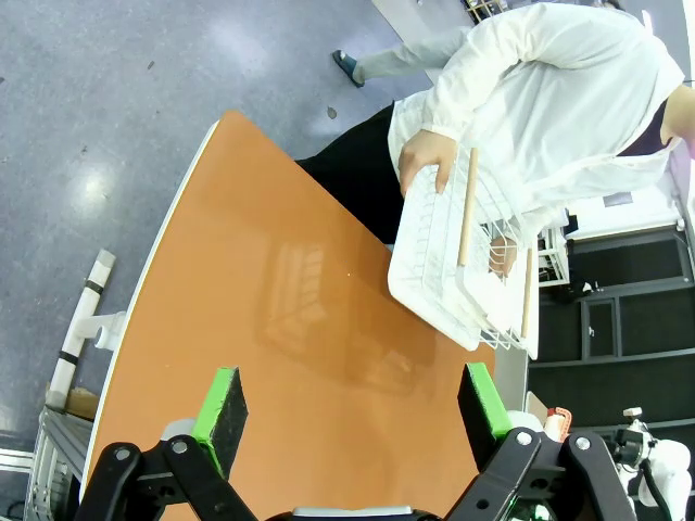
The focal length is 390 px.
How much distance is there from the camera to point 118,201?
3.363ft

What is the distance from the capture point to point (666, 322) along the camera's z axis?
2831 mm

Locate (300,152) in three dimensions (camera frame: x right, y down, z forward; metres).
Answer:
(-0.209, -0.507, 1.698)

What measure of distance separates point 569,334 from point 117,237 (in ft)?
12.50

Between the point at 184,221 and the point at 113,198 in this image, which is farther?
the point at 113,198

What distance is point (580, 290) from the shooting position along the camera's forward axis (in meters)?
3.44

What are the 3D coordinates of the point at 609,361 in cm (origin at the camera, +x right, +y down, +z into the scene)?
(247.6, 90.2, 306.4)

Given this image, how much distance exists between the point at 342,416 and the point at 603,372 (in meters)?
3.51

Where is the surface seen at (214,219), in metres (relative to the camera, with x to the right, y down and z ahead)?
(-0.171, -0.060, 0.486)

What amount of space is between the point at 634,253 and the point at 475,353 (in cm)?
333.1

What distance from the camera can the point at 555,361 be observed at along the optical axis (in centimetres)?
339.8

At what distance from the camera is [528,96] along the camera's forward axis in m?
0.65

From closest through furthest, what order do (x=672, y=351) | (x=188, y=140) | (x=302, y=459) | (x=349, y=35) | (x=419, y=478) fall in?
(x=302, y=459) < (x=419, y=478) < (x=188, y=140) < (x=349, y=35) < (x=672, y=351)

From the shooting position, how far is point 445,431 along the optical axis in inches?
36.76

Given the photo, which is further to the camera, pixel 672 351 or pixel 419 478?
pixel 672 351

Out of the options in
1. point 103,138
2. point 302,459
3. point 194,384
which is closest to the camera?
point 194,384

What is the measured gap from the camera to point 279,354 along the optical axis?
546mm

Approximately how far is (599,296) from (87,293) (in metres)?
4.05

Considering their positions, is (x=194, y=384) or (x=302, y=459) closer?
(x=194, y=384)

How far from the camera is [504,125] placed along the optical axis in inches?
27.24

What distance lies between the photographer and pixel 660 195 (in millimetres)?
3257

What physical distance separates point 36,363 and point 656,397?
4162mm

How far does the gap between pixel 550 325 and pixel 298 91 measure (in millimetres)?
3267
